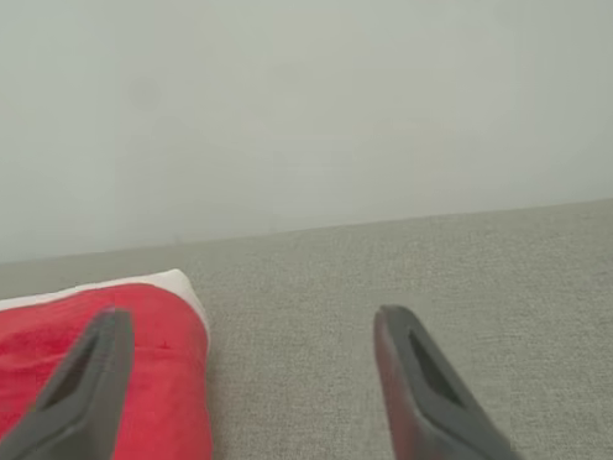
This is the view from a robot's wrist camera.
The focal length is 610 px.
Camera distance of pixel (6,273)? Answer: It's about 485 mm away.
Let me know the depth of pixel (381,61). Answer: It's about 562 mm away.
For this image, determine the depth of pixel (1,55). Answer: Around 596 mm.
Looking at this photo, what's the depth of pixel (517,310)? Answer: The depth is 323 mm.
Of pixel (347,350) and pixel (214,183), is the latter farther from the camera? (Y/N) Answer: Y.
Find the real distance, not the image one, between pixel (517,310) and pixel (366,11). Answer: My estimate is 326 mm.
Say the depth of pixel (366,11). Answer: Approximately 547 mm.
